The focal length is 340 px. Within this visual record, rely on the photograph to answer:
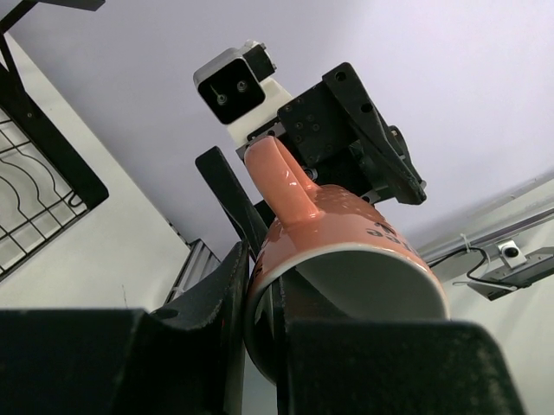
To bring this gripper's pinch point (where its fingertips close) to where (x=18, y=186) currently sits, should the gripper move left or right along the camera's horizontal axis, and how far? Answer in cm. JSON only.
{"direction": "left", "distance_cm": 34.7}

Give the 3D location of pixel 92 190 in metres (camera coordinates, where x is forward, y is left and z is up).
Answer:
(0.527, 0.288, 0.030)

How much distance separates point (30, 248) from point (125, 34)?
41.5 centimetres

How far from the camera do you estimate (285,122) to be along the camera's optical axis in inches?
9.73

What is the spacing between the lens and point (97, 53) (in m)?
0.632

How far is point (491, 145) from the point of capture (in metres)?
0.719

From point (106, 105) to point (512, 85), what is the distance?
810 mm

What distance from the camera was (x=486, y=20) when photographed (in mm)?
608

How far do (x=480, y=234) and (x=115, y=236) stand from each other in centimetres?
76.1

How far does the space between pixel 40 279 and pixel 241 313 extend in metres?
0.475

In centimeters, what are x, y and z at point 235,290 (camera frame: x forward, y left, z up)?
(9.4, 1.1, -2.3)

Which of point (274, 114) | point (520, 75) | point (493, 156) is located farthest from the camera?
point (493, 156)

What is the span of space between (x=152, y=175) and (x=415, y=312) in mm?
710

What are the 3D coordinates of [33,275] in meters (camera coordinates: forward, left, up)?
(0.432, 0.313, -0.085)

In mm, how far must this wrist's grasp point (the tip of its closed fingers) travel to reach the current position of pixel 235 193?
82

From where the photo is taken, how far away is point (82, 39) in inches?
24.49

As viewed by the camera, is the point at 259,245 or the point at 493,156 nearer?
the point at 259,245

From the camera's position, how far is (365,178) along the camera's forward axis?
0.251 metres

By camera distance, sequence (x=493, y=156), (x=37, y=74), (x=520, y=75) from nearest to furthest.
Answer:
(x=37, y=74) → (x=520, y=75) → (x=493, y=156)

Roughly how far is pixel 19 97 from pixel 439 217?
2.743ft

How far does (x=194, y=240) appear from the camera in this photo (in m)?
0.830

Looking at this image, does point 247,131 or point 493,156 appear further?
point 493,156

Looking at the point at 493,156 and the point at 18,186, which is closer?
the point at 18,186

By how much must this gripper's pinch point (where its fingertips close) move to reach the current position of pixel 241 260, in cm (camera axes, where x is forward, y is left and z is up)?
(-3.0, 0.6, 0.0)

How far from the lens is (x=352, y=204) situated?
138 mm

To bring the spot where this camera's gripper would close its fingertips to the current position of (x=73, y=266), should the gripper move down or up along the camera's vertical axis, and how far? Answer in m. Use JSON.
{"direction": "down", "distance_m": 0.065}

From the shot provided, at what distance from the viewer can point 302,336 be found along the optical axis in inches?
1.28
